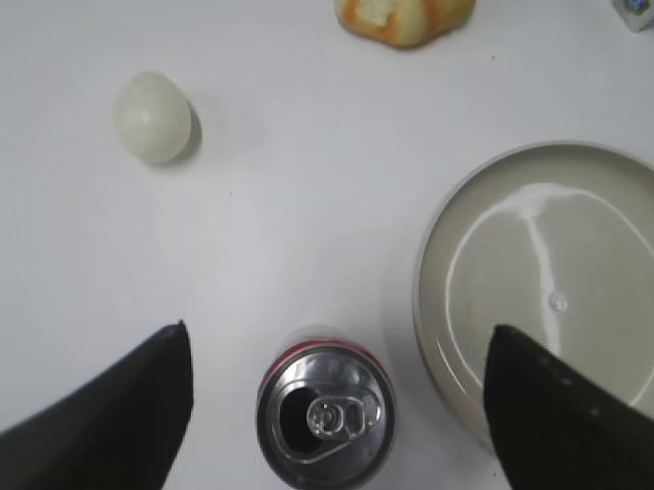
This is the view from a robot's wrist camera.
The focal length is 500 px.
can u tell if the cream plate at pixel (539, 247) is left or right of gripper Pretty sure it's right.
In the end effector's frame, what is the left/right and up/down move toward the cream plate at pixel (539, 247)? The gripper should go 14.0 centimeters to the right and 6.2 centimeters down.
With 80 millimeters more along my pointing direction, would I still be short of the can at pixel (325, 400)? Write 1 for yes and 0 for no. 0
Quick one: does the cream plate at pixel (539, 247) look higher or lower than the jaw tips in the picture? The cream plate at pixel (539, 247) is higher in the picture.
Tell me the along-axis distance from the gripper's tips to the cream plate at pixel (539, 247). About 21.4 centimeters, forward only.
